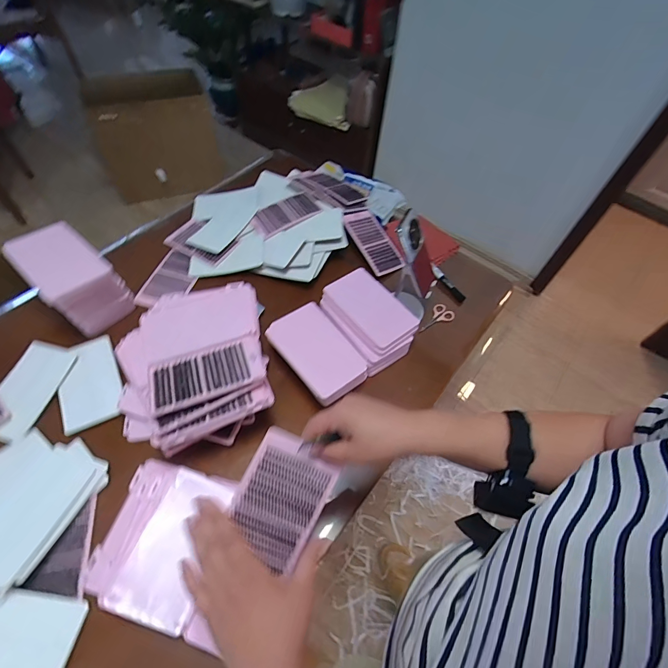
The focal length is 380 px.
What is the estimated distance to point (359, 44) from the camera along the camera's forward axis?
177.2cm

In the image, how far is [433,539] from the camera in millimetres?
1346

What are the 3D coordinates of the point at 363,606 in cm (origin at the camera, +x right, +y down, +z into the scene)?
(9.3, 86.8, 121.7)

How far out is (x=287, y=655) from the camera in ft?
1.078

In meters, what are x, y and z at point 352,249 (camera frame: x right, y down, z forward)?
(0.045, -0.200, 0.905)

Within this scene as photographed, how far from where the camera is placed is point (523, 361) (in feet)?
5.920

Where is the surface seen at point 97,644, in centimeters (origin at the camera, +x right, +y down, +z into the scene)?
(-32.5, 42.8, 52.6)

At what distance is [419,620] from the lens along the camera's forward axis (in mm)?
358

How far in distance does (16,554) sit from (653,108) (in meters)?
1.938

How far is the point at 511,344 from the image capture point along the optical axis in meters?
1.823

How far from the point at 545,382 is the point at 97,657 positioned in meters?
1.862

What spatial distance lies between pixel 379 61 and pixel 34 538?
2.074m

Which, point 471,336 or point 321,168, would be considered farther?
point 471,336

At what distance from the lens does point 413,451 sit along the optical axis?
1.356ft

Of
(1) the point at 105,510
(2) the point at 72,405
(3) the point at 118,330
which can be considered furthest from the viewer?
(3) the point at 118,330

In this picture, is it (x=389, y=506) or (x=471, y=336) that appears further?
(x=471, y=336)

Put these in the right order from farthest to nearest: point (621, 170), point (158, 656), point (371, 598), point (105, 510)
point (621, 170) > point (371, 598) > point (105, 510) > point (158, 656)

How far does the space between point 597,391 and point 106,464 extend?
199.2 cm

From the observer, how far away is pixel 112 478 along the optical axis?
62.9 cm

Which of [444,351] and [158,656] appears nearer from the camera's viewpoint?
[158,656]

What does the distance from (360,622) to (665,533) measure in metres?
1.246

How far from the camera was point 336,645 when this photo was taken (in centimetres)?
115.9

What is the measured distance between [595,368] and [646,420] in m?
1.758
